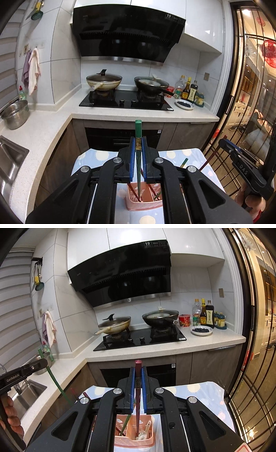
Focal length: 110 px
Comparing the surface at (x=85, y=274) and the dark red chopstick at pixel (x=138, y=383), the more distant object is the surface at (x=85, y=274).
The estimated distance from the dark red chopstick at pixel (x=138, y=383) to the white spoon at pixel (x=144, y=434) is 25.3 centimetres.
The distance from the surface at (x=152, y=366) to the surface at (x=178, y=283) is 91.2 centimetres.
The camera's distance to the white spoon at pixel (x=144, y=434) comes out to 23.2 centimetres.
